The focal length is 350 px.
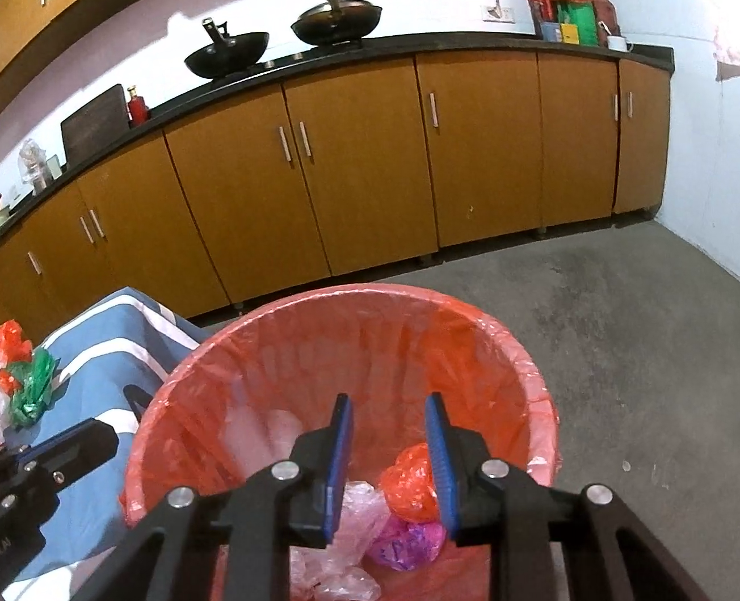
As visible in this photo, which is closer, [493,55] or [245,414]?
[245,414]

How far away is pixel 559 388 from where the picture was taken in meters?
0.71

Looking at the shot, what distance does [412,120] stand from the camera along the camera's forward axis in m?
0.93

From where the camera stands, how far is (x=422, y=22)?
116.0cm

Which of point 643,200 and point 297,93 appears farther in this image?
point 643,200

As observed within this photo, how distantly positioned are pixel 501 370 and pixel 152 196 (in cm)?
111.7

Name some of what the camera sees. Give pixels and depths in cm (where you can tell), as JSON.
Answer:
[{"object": "green bag", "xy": [36, 386]}, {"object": "pink wad", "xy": [407, 544], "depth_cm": 24.5}, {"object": "red liner", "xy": [333, 312], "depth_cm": 31.1}, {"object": "orange bag", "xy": [411, 486], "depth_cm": 25.3}]

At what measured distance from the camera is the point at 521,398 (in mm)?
183

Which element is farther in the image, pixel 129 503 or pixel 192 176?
pixel 192 176

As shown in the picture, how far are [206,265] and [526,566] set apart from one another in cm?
120.4

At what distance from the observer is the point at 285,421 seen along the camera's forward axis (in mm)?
326

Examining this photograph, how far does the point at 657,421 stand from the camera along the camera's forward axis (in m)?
0.56

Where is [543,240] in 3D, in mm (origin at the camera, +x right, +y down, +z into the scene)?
(676, -242, 1238)

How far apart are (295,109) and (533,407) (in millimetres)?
966

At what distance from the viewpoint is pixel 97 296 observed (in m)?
1.05

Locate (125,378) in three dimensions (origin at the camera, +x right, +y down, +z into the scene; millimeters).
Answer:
(-244, 72, 277)

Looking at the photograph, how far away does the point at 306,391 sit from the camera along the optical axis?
13.26 inches

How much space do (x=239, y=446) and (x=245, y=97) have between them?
0.92 metres
